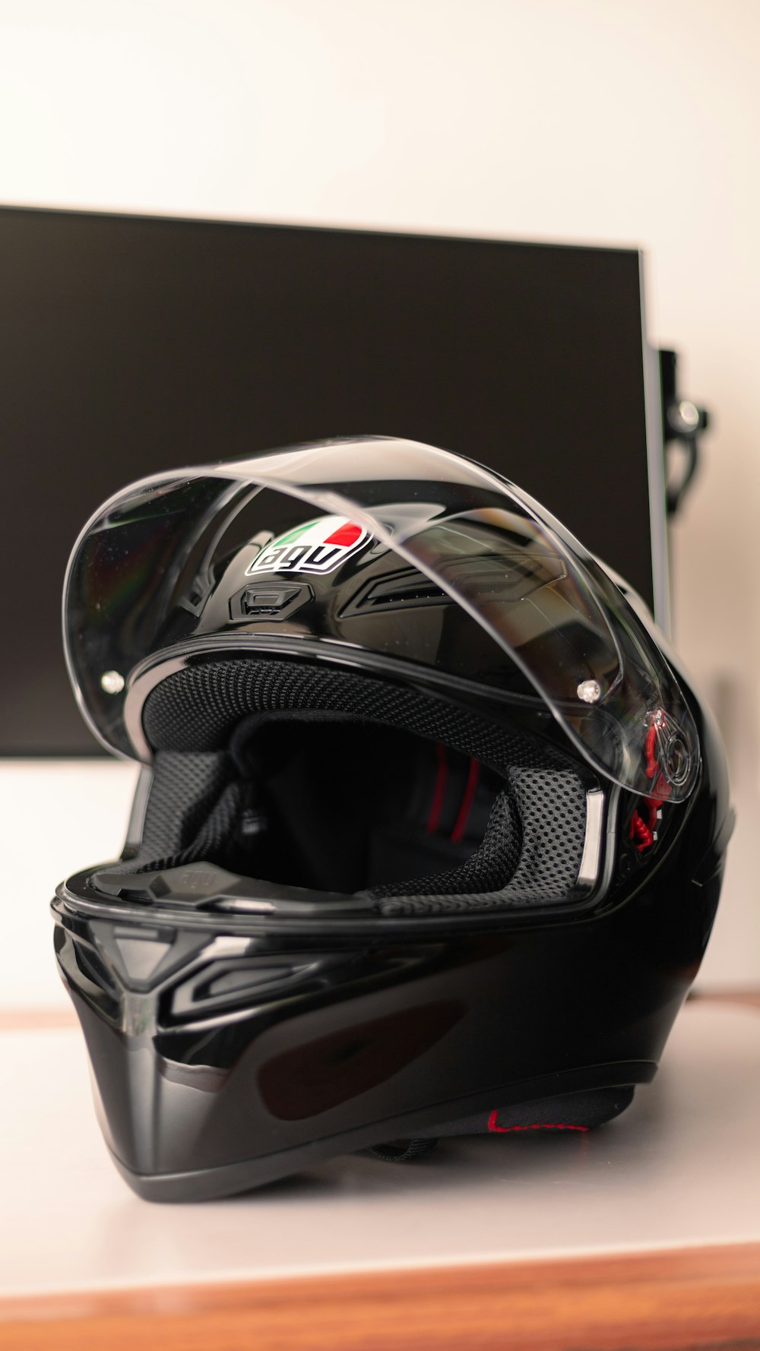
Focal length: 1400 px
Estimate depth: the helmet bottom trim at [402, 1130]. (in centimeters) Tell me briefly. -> Roughly 50.5 cm.
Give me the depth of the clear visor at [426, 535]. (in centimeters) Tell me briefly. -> Depth: 49.3 cm.
